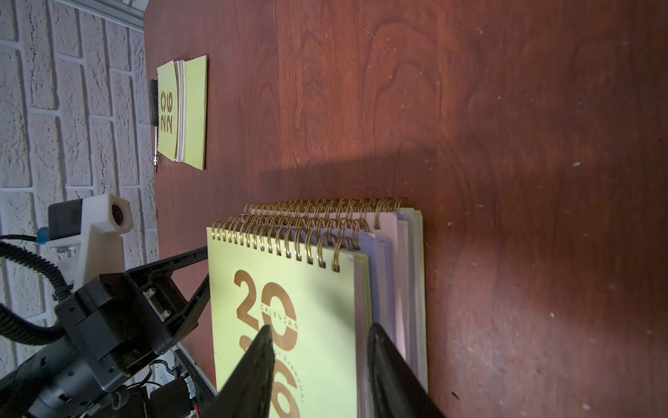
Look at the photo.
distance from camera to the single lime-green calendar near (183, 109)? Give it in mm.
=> 384
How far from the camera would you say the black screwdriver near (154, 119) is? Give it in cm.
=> 48.6
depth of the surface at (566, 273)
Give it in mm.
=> 101
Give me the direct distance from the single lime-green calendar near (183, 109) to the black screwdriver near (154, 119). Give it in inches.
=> 6.2
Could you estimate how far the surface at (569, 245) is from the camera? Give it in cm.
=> 10.0
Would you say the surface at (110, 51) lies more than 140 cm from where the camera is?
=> No
